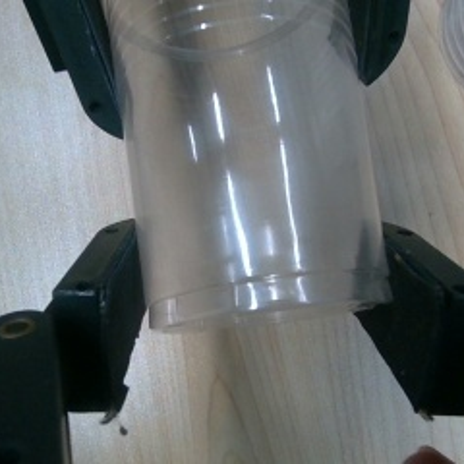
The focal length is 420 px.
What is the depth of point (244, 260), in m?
0.079
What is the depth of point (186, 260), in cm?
8.2
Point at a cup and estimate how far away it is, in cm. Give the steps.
Position in the image: (240, 91)
Opposite edges: (131, 169), (367, 136)
Apparent size = √((367 - 131)² + (169 - 136)²) = 238 px
Real size ≈ 5.0 cm
Distance from the camera = focal length × real size / apparent size = 420 × 5.0 / 238 = 8.8 cm
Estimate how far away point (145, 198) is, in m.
0.087
